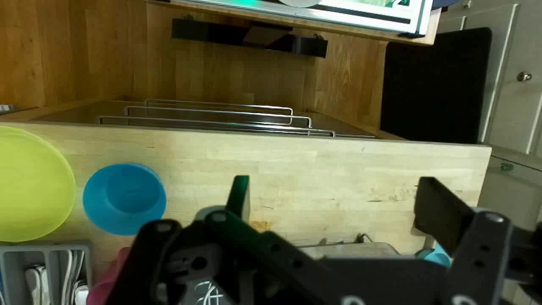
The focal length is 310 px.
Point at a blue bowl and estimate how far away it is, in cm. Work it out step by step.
Location: (125, 192)
Edge pixels: (124, 163), (124, 235)
Size in the image = 235 - 163 = 72 px
Real size ≈ 11.3 cm
Distance from the camera = focal length * real size / size in the image = 310 * 11.3 / 72 = 48.7 cm
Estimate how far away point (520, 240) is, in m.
0.11
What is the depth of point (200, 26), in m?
1.24
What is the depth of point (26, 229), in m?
0.50
